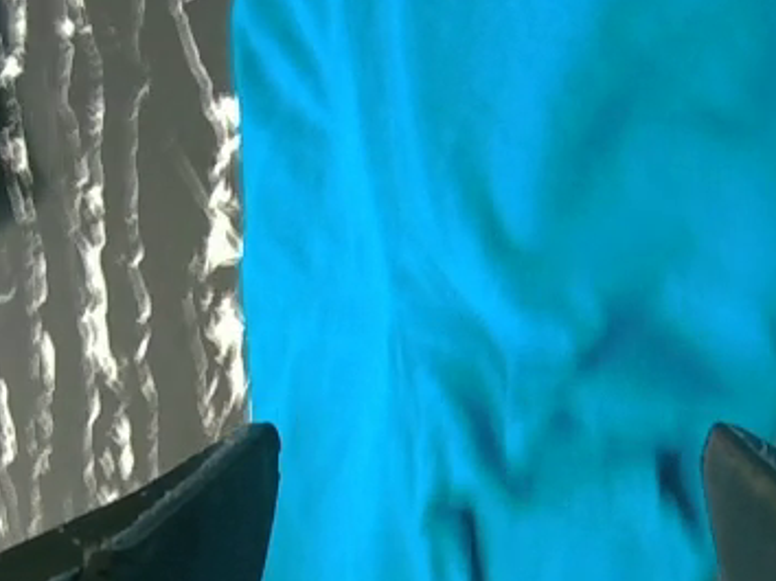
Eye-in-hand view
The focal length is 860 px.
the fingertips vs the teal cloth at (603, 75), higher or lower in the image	Lower.
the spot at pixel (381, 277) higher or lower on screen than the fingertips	Higher.
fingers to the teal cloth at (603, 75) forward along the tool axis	0.101 m.
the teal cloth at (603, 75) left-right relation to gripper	Right.
